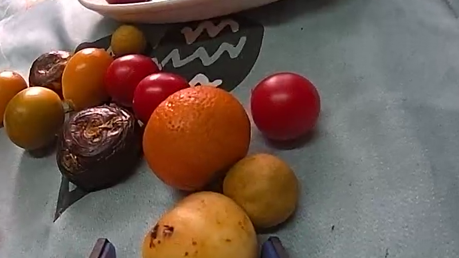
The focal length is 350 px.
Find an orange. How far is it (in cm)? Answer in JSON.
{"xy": [199, 131], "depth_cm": 12.9}
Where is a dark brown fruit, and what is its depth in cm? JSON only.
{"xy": [101, 142], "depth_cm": 16.3}
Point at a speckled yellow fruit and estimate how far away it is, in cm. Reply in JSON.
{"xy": [199, 253], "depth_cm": 10.4}
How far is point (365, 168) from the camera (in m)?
0.133
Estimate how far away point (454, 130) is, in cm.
12.6
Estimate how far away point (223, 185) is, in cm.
13.5
